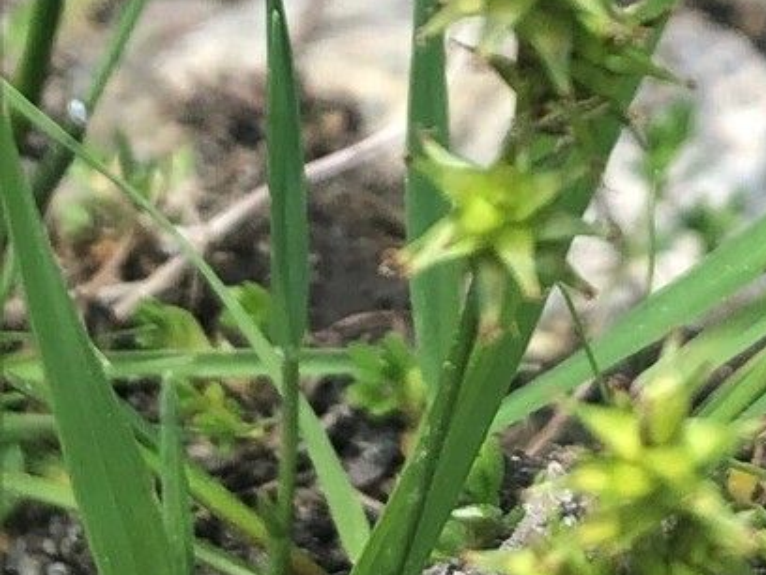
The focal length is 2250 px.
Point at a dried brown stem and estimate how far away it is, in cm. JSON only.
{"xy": [243, 215], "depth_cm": 13.7}
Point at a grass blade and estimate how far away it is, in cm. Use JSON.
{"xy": [284, 275], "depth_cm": 10.3}
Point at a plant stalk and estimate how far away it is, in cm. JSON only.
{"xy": [400, 557], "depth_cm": 9.2}
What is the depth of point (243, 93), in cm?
15.8
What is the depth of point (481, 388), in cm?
9.6
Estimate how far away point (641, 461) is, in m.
0.080
